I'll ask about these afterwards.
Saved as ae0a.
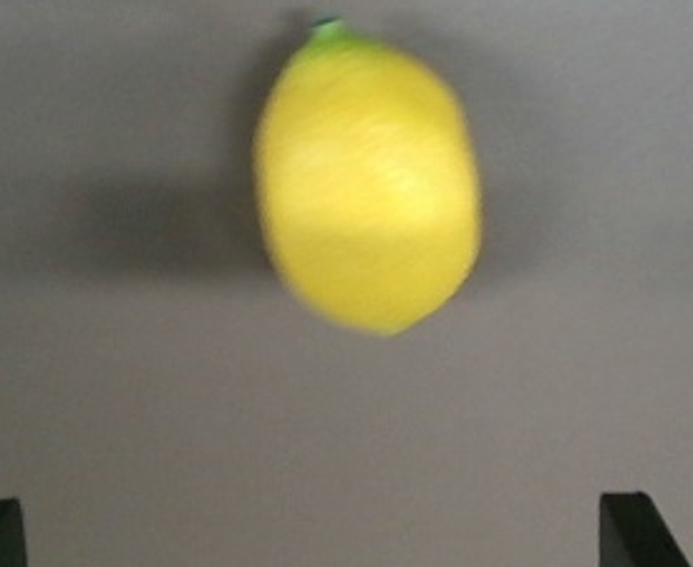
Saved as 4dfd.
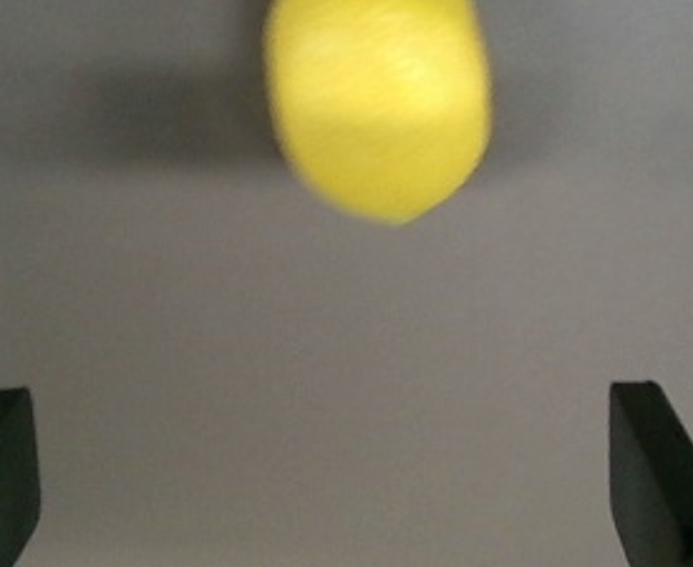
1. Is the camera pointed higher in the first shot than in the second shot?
Yes.
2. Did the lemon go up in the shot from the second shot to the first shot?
No.
